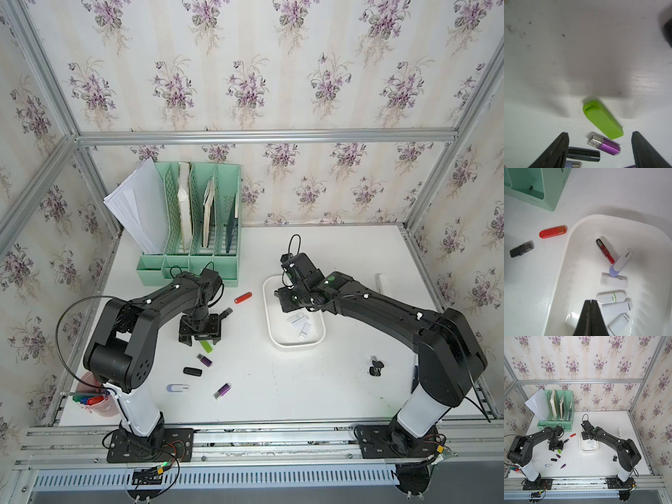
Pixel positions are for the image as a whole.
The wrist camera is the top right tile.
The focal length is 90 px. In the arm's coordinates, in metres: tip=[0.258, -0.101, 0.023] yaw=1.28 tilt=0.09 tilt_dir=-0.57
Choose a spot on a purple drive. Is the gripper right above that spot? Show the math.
Purple drive: pixel (604, 145)
Spot straight below the gripper: (601, 128)
Error right in the image ≈ 0.004 m
Error up in the image ≈ -0.039 m
Image right, in the arm's axes = (cos(yaw), sin(yaw)) = (cos(1.28), sin(1.28)) = (0.287, 0.958)
Image up, in the arm's axes = (-sin(yaw), cos(yaw)) = (-0.958, 0.287)
Move = error right × image right + error up × image up = 0.004 × (0.287, 0.958) + (-0.039) × (-0.958, 0.287) = (0.039, -0.007) m
Target = tip + move = (0.258, -0.101) + (0.039, -0.007) = (0.297, -0.108) m
Distance to move = √(0.039² + (-0.007)²) = 0.040 m
Lined up (within 0.02 m)? 0.040 ≥ 0.02, so no
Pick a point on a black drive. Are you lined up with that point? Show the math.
Black drive: pixel (584, 154)
Spot straight below the gripper: (601, 128)
Error right in the image ≈ -0.026 m
Error up in the image ≈ -0.069 m
Image right, in the arm's axes = (cos(yaw), sin(yaw)) = (cos(1.28), sin(1.28)) = (0.287, 0.958)
Image up, in the arm's axes = (-sin(yaw), cos(yaw)) = (-0.958, 0.287)
Move = error right × image right + error up × image up = -0.026 × (0.287, 0.958) + (-0.069) × (-0.958, 0.287) = (0.059, -0.045) m
Target = tip + move = (0.258, -0.101) + (0.059, -0.045) = (0.317, -0.146) m
Distance to move = √(0.059² + (-0.045)²) = 0.074 m
Lined up (within 0.02 m)? 0.074 ≥ 0.02, so no
